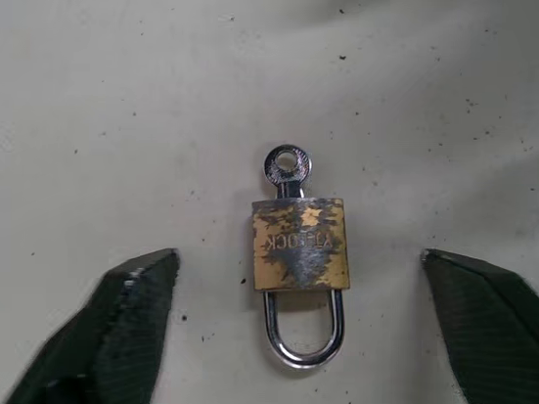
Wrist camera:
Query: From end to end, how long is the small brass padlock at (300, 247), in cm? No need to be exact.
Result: close to 6 centimeters
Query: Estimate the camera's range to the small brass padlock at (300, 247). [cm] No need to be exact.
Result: Roughly 9 centimeters.
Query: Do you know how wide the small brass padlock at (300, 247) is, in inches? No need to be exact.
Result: It measures about 1 inch.
